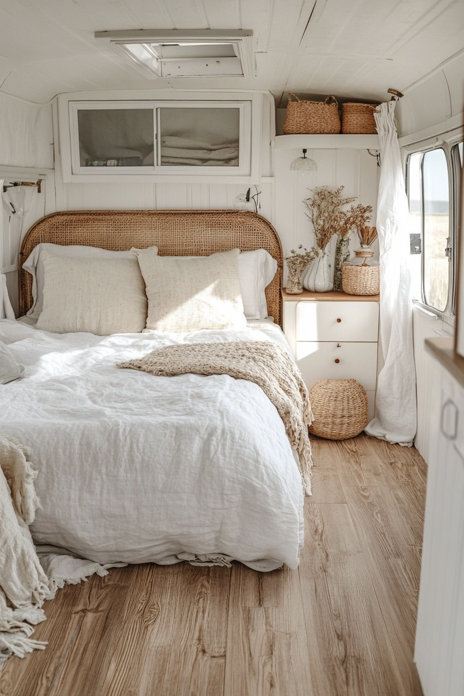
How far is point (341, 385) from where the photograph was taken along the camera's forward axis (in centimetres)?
365

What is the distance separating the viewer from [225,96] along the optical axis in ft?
12.7

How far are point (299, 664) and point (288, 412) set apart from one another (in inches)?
41.5

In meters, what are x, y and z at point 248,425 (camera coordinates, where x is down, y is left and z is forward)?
(0.28, -0.06, 2.20)

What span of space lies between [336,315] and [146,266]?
119cm

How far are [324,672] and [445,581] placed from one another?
1.95ft

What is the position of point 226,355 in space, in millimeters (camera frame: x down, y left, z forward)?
(35, 28, 2863)

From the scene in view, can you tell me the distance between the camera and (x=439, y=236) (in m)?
3.34

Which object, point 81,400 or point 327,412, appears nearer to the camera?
point 81,400

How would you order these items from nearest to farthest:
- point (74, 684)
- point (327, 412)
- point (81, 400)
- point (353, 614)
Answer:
point (74, 684) < point (353, 614) < point (81, 400) < point (327, 412)

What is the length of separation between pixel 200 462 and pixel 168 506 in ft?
0.61

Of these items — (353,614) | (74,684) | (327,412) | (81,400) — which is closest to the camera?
(74,684)

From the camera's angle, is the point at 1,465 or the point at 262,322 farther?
the point at 262,322

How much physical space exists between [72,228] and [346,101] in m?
1.97

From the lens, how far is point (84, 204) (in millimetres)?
4141

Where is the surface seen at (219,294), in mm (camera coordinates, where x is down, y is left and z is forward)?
(-320, 76, 3650)

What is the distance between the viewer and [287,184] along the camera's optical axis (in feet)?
13.3

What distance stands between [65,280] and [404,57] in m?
2.19

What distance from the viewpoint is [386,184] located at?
352cm

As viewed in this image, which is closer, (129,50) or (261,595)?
(261,595)

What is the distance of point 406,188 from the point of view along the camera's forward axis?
3684mm

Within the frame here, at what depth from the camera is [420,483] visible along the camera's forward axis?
3021 millimetres

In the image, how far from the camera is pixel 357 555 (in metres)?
2.36
